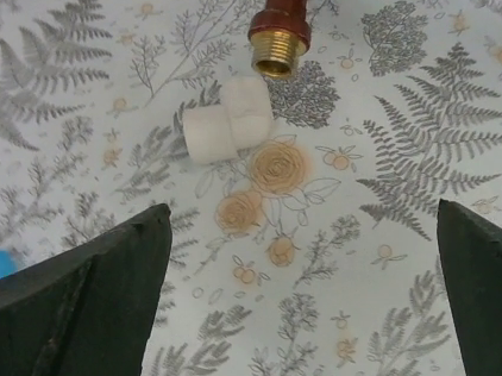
Under the rule 'ignore the white plastic fitting located at (227, 126) unless it is the nearer of it and the brass threaded stem located at (277, 49) to the lens', is the white plastic fitting located at (227, 126) ignored?
Yes

Moving straight at a fixed speed, which of the white plastic fitting located at (227, 126) or the brass threaded stem located at (277, 49) would take the camera fewer seconds to touch?
The brass threaded stem

Which side of the photo, top or bottom, should a crop start from so that the white plastic fitting located at (227, 126) disappears before the brass threaded stem located at (277, 49)?
Bottom

